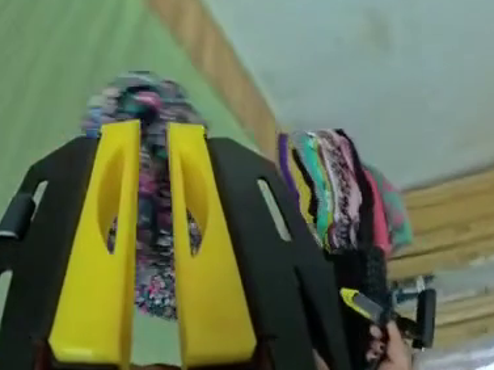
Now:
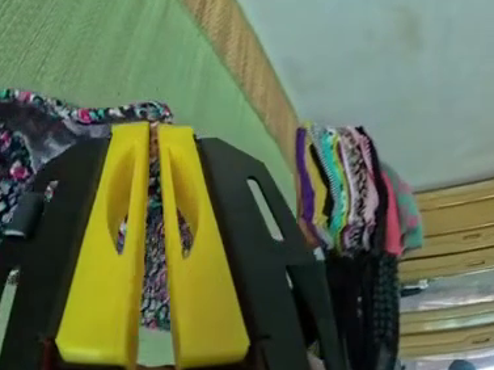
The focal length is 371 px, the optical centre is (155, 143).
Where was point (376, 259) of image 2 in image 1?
[364, 253]
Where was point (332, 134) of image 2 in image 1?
[312, 137]
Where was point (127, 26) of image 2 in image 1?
[105, 38]
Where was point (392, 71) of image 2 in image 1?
[365, 72]
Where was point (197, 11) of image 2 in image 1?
[171, 23]
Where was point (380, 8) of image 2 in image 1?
[347, 12]
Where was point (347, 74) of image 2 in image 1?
[323, 78]
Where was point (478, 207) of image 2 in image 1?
[466, 200]
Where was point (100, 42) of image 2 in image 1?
[80, 52]
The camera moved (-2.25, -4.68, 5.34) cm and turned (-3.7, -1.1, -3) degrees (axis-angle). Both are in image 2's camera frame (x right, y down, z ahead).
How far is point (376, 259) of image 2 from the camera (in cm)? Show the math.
In image 1: (364, 253)
Lens distortion: too large to triangulate
Estimated depth ≈ 103.7 cm
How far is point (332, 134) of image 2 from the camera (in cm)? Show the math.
In image 1: (312, 137)
Lens distortion: too large to triangulate
Estimated depth ≈ 133.8 cm
